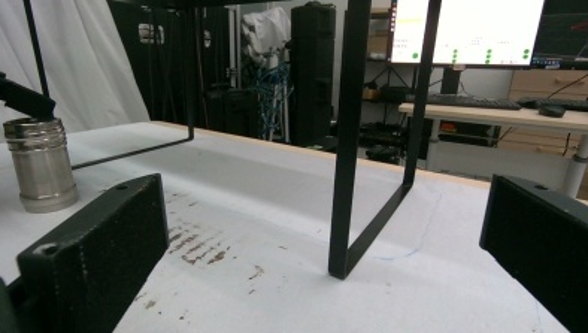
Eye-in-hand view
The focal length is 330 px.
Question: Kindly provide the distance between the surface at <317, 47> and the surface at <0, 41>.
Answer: Close to 1.779 m.

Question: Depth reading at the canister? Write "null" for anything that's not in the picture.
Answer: 0.276 m from the camera.

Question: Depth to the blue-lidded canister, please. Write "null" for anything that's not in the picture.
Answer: null

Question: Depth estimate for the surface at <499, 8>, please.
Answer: Estimated at 1.304 m.

